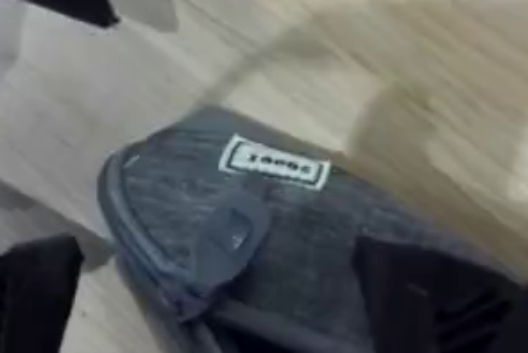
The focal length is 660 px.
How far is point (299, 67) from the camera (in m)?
0.263
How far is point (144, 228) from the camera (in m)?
0.205
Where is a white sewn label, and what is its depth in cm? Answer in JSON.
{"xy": [249, 158], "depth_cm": 23.3}
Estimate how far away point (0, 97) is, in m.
0.299
